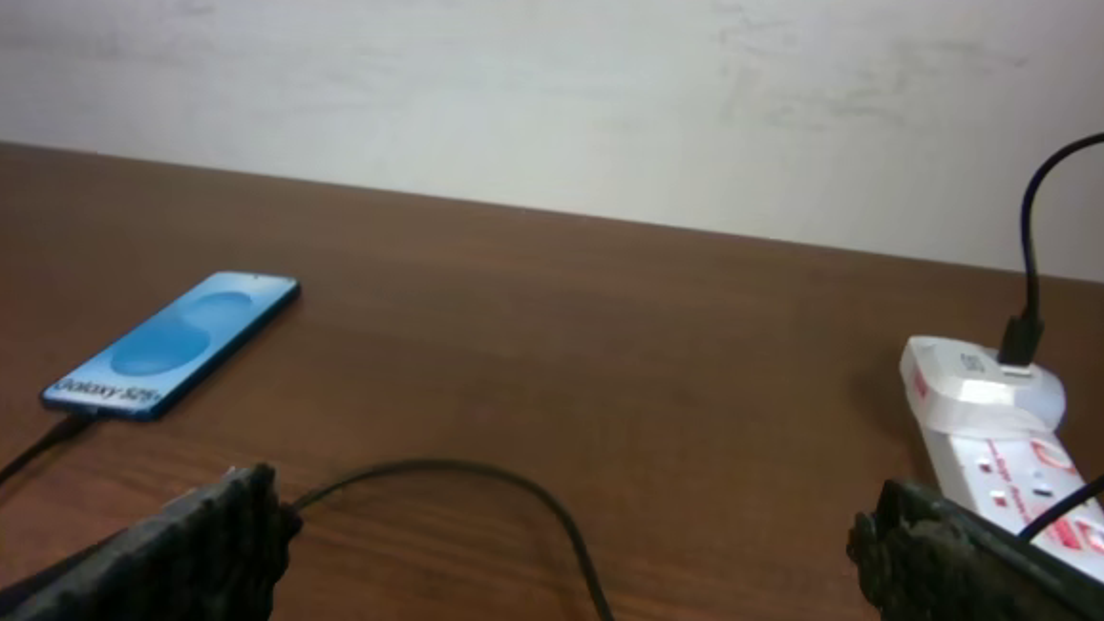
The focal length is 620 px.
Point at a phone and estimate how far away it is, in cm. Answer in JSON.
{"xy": [130, 383], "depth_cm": 36.5}
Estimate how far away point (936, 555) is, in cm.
7.7
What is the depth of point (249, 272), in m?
0.508
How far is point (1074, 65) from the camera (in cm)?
48.9
